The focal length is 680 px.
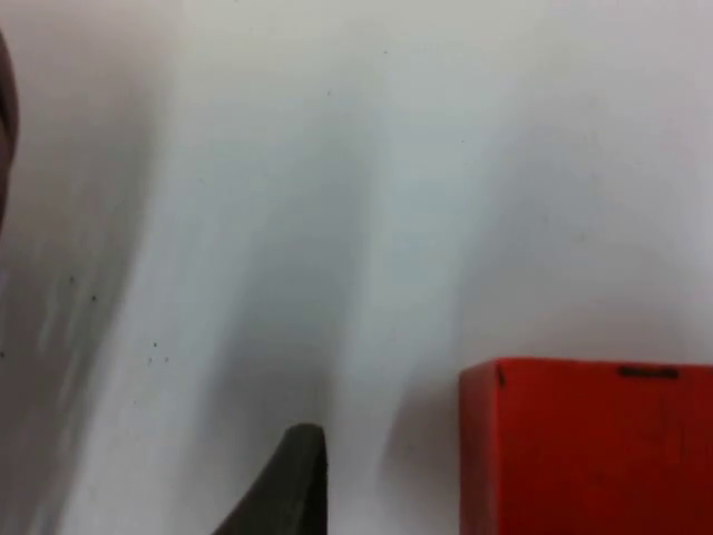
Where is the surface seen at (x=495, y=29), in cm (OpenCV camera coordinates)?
(3.3, -6.1, 16.2)

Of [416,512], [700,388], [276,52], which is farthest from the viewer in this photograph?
[276,52]

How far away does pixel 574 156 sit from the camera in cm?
15.6

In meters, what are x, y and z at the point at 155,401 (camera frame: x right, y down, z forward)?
(-0.044, 0.025, 0.149)

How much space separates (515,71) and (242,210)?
71 millimetres

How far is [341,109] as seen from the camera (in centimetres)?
16.0

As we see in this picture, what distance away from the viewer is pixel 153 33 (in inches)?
6.51

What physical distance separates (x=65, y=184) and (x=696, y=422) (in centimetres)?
13.8

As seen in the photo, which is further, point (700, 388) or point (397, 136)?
point (397, 136)

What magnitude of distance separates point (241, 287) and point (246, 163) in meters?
0.03

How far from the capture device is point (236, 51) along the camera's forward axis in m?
0.16

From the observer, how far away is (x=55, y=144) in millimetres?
161

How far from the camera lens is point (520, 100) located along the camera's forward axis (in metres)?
0.16

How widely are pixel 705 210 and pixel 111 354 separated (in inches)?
5.34

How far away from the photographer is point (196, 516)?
0.14m

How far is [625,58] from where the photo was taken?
0.16 meters

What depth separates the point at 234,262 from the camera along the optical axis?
0.15 m

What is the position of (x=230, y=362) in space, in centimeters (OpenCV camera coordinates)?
(-2.8, 1.7, 15.0)

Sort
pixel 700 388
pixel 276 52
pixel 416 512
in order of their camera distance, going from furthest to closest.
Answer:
1. pixel 276 52
2. pixel 416 512
3. pixel 700 388

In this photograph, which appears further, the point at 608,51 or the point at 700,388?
the point at 608,51

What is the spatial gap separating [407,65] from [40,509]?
5.06 inches

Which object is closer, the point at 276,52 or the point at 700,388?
the point at 700,388

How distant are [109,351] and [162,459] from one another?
27mm
